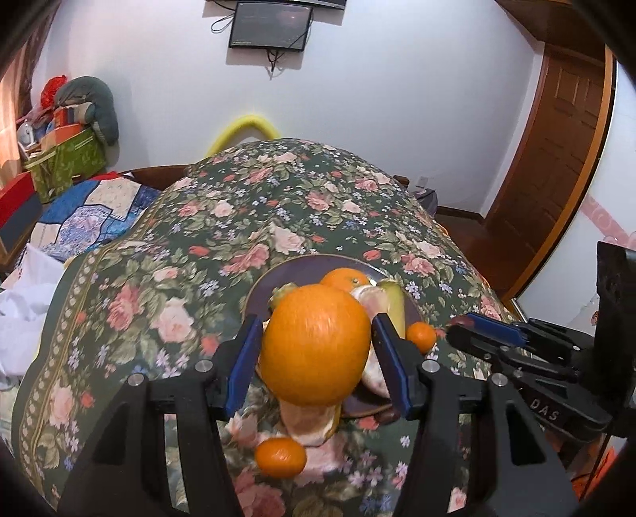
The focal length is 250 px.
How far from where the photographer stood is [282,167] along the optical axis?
19.88 inches

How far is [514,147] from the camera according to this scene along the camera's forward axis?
1.477 meters

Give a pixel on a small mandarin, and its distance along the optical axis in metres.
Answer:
[280,457], 0.121 metres

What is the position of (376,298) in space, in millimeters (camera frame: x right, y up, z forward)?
(52, -38, 215)

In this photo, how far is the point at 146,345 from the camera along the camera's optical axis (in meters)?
0.170

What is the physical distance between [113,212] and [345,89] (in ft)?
4.303

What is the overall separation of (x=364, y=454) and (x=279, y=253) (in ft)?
0.846

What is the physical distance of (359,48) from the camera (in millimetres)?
998

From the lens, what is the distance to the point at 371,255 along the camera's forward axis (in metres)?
0.366

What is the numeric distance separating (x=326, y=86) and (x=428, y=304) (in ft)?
4.405

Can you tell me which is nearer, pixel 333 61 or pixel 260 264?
pixel 260 264

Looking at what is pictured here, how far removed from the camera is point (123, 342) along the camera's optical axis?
6.44 inches

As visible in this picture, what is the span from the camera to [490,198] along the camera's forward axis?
6.112 ft

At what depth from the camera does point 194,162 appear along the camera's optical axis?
1298 mm

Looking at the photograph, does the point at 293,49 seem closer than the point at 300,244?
No

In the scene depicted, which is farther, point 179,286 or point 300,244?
point 300,244

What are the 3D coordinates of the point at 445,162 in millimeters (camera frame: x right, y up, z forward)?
(987, 728, 1619)

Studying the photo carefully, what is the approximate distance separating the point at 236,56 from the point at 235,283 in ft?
4.401
